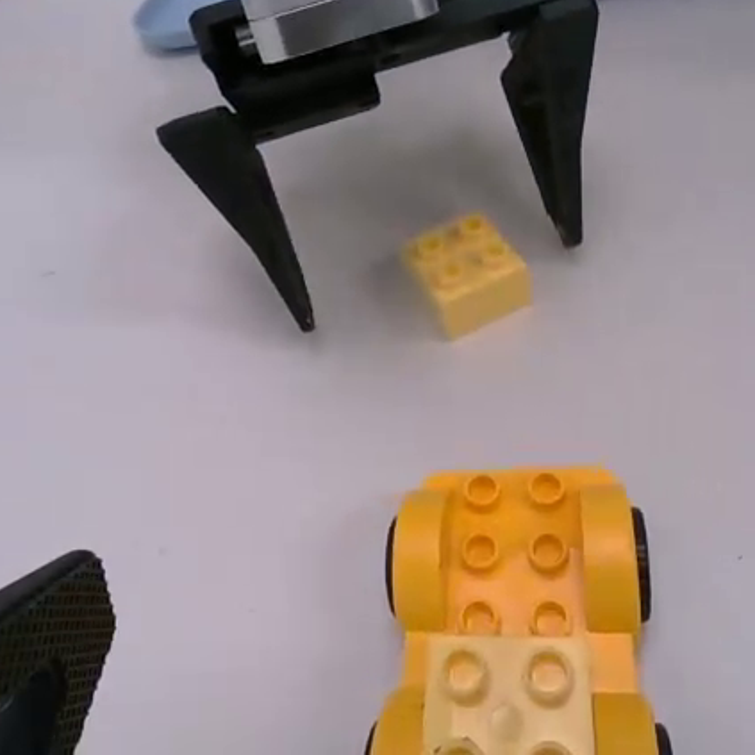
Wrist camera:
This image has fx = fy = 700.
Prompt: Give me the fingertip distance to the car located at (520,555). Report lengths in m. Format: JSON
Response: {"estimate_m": 0.076}

